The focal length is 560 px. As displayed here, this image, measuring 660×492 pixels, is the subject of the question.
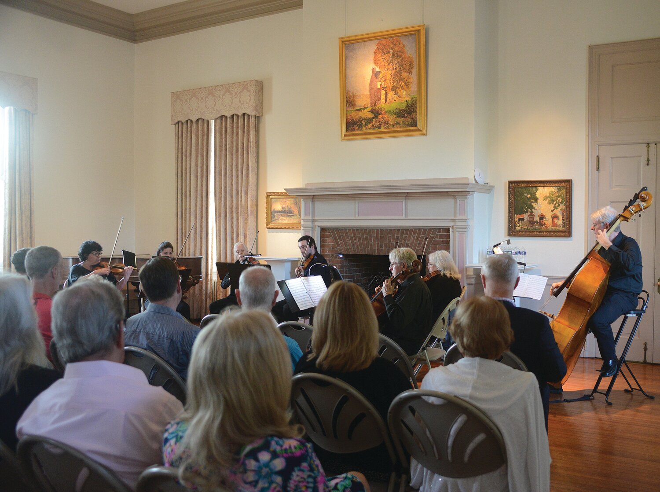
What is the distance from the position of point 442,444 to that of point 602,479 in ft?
5.76

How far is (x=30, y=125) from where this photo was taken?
7.70 metres

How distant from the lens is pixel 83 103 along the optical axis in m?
8.35

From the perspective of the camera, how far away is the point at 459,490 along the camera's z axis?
202cm

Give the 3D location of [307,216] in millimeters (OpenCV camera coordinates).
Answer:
(-286, -375, 7121)

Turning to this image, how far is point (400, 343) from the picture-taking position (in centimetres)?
404

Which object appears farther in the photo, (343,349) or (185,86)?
(185,86)

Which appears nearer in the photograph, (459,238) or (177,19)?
(459,238)

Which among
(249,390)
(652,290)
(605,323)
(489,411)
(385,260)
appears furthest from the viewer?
(385,260)

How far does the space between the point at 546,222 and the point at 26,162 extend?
264 inches

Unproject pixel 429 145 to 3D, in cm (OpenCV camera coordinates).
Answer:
(114, -115, 646)

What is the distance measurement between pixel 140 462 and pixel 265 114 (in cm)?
694

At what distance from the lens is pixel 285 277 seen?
7199 mm

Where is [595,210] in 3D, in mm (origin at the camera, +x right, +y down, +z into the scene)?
(2851, -380, 6062)

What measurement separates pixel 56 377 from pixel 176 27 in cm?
791

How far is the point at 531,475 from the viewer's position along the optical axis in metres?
1.89

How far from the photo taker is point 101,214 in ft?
28.3

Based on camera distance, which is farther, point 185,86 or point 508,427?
point 185,86

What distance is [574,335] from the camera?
427cm

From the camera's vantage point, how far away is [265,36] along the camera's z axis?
798 cm

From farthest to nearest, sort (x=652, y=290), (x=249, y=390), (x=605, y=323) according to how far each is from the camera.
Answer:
(x=652, y=290)
(x=605, y=323)
(x=249, y=390)

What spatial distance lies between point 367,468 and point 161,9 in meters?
8.21

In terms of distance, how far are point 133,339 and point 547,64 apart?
547 cm
